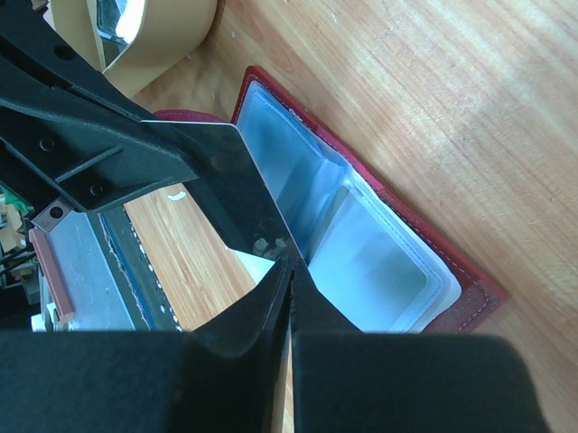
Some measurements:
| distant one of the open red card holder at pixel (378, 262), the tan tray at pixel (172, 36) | the tan tray |
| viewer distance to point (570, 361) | 11 centimetres |
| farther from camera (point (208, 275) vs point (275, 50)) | point (208, 275) |
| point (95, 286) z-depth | 58 centimetres |
